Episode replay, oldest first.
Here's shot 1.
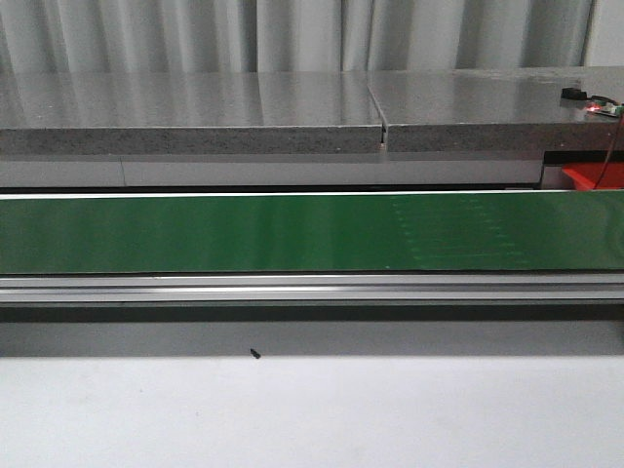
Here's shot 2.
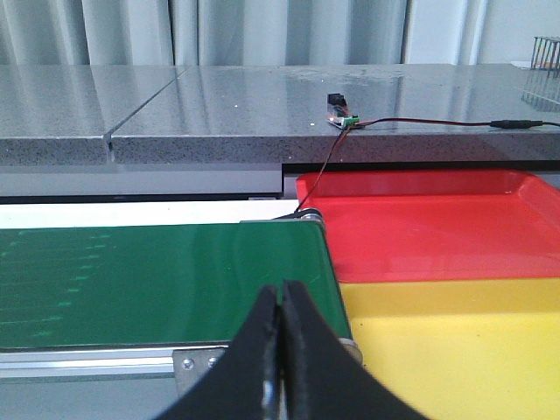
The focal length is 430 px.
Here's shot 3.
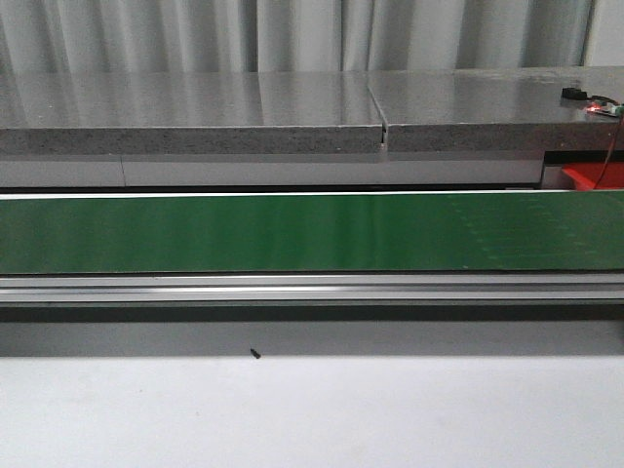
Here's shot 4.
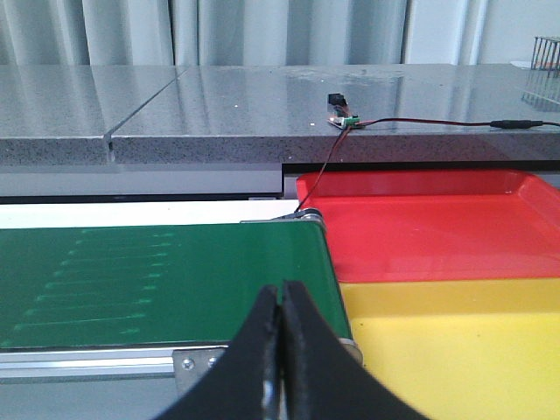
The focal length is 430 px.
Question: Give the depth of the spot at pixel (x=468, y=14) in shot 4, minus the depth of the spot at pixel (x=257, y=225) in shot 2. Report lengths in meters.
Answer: 0.669 metres

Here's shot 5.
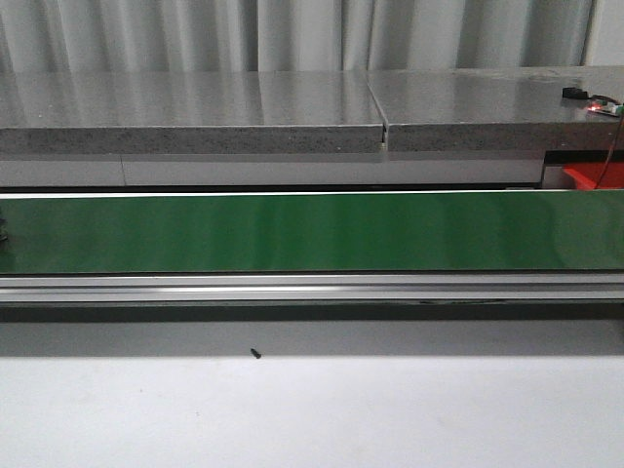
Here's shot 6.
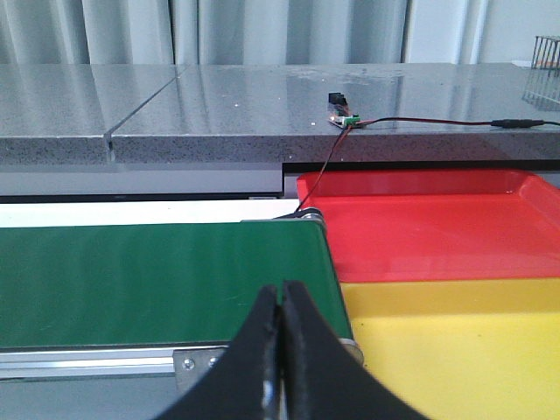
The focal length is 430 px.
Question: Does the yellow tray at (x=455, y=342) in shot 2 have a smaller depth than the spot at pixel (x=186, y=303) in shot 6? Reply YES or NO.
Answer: NO

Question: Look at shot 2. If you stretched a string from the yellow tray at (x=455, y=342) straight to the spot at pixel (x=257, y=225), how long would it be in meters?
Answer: 0.188 metres

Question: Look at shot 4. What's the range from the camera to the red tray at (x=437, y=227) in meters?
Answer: 0.513 metres

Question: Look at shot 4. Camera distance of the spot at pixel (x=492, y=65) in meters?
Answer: 1.070 metres

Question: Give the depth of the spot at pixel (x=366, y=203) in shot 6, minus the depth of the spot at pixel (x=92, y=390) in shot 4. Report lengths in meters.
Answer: 0.305 metres

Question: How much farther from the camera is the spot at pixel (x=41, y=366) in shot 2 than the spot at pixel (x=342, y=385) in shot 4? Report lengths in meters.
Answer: 0.186 metres

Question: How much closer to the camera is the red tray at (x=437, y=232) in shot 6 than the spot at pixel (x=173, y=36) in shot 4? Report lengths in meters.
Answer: 0.599 metres

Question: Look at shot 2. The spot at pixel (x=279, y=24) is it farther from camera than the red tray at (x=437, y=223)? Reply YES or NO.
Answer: YES

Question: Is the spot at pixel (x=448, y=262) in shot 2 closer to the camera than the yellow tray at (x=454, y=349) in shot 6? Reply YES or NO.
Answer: NO

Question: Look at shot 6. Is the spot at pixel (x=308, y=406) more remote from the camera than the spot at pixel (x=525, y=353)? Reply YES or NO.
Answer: NO

